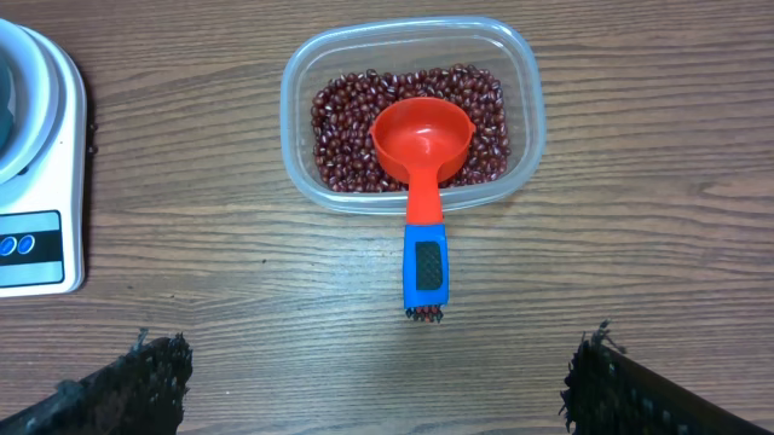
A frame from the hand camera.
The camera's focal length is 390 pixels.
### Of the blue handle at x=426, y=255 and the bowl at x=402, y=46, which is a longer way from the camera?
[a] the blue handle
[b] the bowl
[b]

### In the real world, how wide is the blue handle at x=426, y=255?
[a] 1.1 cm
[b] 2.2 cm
[b]

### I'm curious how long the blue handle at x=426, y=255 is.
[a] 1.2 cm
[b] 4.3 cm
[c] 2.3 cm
[b]

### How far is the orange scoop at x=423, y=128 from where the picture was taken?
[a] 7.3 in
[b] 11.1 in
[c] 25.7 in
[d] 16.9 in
[b]

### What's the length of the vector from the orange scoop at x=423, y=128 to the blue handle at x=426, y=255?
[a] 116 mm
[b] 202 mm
[a]

